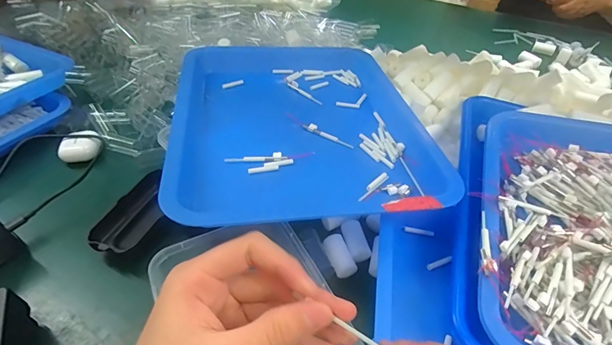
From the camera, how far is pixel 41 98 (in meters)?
0.505

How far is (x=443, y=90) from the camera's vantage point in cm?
48.8

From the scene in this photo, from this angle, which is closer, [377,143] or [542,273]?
[542,273]

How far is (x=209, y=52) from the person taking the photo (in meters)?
0.491

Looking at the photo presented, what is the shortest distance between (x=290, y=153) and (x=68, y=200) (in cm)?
23.9

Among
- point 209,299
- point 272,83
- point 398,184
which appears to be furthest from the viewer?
point 272,83

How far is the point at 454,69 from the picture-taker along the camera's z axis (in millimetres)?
496

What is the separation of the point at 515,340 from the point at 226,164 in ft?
0.917

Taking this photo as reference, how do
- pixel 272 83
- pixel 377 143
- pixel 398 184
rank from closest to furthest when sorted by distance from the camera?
1. pixel 398 184
2. pixel 377 143
3. pixel 272 83

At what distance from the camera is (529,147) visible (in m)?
0.390

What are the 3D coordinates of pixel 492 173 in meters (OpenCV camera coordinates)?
(0.186, 0.001, 0.356)

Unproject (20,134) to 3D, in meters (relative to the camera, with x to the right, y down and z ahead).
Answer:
(-0.356, -0.048, 0.444)

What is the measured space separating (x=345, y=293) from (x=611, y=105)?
42.0cm

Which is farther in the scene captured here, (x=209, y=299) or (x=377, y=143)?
(x=377, y=143)

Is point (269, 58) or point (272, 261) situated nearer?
point (272, 261)

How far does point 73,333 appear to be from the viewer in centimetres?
29.7

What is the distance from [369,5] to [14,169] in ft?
3.135

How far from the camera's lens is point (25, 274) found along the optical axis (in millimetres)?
339

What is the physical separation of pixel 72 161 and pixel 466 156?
46.8cm

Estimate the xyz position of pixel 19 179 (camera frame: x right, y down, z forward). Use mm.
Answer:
(-337, 8, 420)

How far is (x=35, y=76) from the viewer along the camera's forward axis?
0.490 m

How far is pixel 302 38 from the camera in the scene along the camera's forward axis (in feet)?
1.812

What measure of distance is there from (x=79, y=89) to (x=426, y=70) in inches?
22.09
